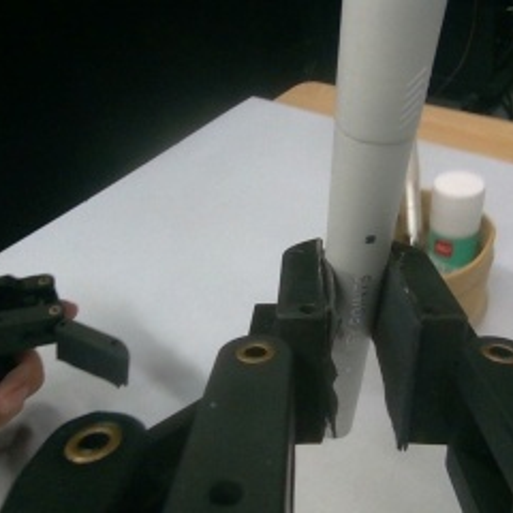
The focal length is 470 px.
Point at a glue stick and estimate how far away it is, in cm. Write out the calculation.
Pixel: (458, 189)
Edge pixels: (430, 219), (479, 225)
Span in pixels = √((479 − 430)² + (225 − 219)²) = 49 px
Physical span ≈ 2.4 cm
Distance from the camera = focal length × physical span ÷ span in pixels = 470 × 2.4 ÷ 49 = 23.0 cm
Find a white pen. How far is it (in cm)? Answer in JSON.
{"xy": [390, 26], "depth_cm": 6.2}
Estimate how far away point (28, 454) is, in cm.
28.7
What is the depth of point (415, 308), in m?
0.077
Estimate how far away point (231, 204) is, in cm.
44.0
